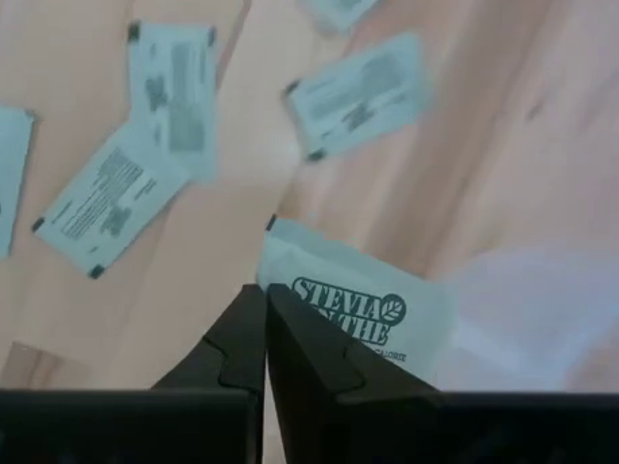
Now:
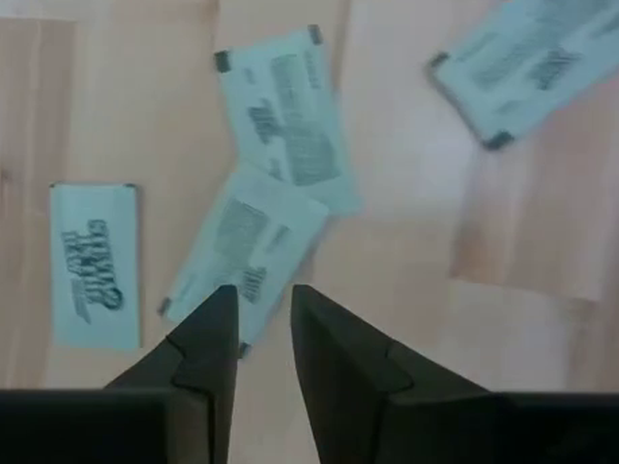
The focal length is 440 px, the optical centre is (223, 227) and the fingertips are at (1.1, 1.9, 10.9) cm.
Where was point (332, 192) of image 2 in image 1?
[196, 162]
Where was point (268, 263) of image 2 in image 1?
[134, 206]
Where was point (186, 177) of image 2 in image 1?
[81, 119]
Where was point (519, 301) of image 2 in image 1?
[305, 262]
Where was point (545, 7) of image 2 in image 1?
[364, 72]
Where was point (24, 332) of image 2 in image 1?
out of view
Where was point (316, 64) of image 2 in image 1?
[206, 61]
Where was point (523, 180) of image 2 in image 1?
[327, 184]
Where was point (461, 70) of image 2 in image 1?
[305, 99]
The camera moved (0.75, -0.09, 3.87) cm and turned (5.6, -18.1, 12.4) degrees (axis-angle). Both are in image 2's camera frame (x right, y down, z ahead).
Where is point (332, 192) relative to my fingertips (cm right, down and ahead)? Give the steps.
Same point in image 1: (196, 162)
Lens distortion: small
With the camera's turn undone = (196, 162) rotated by (-5.6, 18.1, -12.4) degrees = (327, 196)
Shift in x = 327 − 332 = -5 px, too small to triangulate
Depth ≈ 14.7 cm
Right of the camera = (x − centre x) × depth / focal length = (332 − 223) × 14.7 / 440 = 3.6 cm
Down from the camera = (y − centre y) × depth / focal length = (192 − 227) × 14.7 / 440 = -1.2 cm
From the fingertips = (right, down, depth) − fingertips = (3.6, -1.2, 14.7) − (1.1, 1.9, 10.9) = (2.5, -3.1, 3.8) cm
Would closing now pinch that exact spot? no
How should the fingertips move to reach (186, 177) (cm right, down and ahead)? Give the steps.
Same point in image 1: (81, 119)
Lens distortion: small
With the camera's turn undone = (81, 119) rotated by (-5.6, 18.1, -12.4) degrees = (211, 184)
Shift in x = 211 − 186 = 25 px
Pixels from centre = 211 − 223 = -12 px
Depth = (focal length × move right − pixels from centre × move ahead) / shift = (440 × 0.75 − (-12) × 3.87) / 25 = (330 − (-46.44)) / 25 = 376.44 / 25 = 15.1 cm
Right of the camera = (x − centre x) × depth / focal length = (186 − 223) × 15.1 / 440 = -1.3 cm
Down from the camera = (y − centre y) × depth / focal length = (177 − 227) × 15.1 / 440 = -1.7 cm
From the fingertips = (right, down, depth) − fingertips = (-1.3, -1.7, 15.1) − (1.1, 1.9, 10.9) = (-2.4, -3.6, 4.2) cm
Would closing now pinch that exact spot? no
